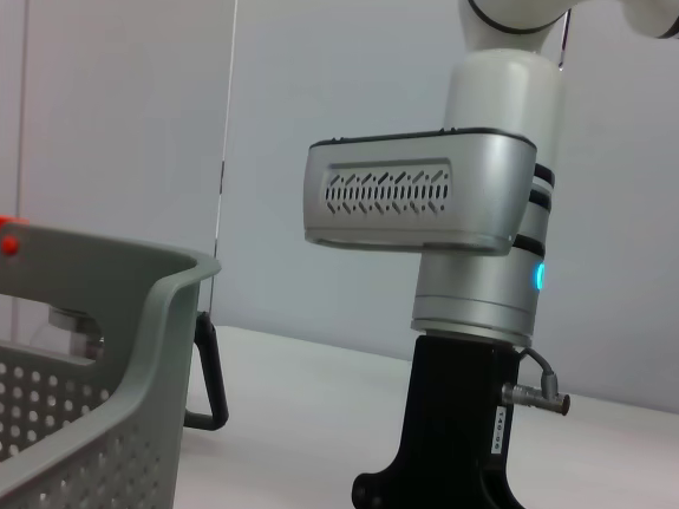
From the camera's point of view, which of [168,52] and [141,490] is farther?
[168,52]

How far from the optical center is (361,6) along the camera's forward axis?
847 millimetres

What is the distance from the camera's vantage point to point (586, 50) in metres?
0.80

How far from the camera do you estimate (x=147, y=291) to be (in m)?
0.33

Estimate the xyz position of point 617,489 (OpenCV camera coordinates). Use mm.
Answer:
(222, 189, 587)

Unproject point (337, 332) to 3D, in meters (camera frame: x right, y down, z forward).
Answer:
(-0.003, 0.099, 0.913)

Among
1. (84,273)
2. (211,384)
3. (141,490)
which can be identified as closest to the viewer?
(141,490)

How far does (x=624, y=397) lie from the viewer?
0.84 meters

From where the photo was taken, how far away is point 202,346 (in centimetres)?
53.1

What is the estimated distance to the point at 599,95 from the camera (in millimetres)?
802

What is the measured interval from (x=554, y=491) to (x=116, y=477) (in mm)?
416

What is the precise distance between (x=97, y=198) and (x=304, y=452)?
517mm

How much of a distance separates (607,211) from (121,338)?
0.63 m

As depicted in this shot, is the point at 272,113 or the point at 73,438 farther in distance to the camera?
the point at 272,113

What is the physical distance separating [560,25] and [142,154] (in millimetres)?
522

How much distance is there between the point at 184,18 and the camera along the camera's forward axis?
875 mm

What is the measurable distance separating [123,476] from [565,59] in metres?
0.70

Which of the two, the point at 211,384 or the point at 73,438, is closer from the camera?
the point at 73,438

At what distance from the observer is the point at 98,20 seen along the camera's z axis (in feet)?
2.95

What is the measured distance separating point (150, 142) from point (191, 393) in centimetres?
38.5

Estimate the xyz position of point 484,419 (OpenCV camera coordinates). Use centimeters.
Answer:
(6.7, 7.7, 33.7)

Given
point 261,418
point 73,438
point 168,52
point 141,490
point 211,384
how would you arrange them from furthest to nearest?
1. point 168,52
2. point 261,418
3. point 211,384
4. point 141,490
5. point 73,438

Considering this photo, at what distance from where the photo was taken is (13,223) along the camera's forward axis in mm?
355
